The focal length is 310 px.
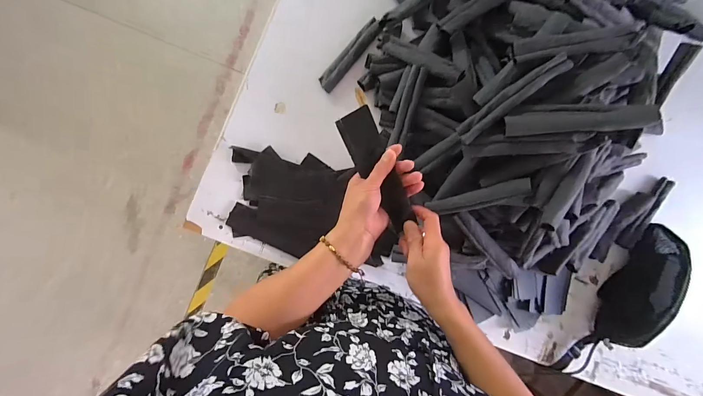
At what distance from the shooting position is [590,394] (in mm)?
1437

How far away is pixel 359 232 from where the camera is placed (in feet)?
1.382

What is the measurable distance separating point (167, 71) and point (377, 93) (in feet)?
4.201

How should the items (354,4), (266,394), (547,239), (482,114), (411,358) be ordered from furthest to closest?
1. (354,4)
2. (547,239)
3. (482,114)
4. (411,358)
5. (266,394)

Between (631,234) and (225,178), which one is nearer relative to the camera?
(225,178)

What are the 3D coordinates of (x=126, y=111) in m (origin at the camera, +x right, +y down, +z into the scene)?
(-1.073, -0.412, 1.499)

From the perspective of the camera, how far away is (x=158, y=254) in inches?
55.91

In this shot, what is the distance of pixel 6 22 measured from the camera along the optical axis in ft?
4.413

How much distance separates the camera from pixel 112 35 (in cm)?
142.5

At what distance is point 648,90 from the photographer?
50.5cm

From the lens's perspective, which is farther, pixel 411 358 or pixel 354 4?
pixel 354 4

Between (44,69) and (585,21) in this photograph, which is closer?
(585,21)

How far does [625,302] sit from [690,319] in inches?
12.25

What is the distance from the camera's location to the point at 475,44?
2.121 feet

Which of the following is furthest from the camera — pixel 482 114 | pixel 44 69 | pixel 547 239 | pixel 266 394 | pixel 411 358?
pixel 44 69

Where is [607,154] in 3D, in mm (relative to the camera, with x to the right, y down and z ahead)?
(483, -82, 595)

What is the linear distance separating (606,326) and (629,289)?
9.8cm

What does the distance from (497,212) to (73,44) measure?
1864 millimetres

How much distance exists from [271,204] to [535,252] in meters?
0.540

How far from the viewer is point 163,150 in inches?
58.51

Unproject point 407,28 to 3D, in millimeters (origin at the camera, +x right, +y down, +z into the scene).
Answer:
(122, -369, 686)

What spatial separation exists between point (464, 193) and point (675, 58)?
43.1cm

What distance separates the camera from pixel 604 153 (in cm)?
58.8
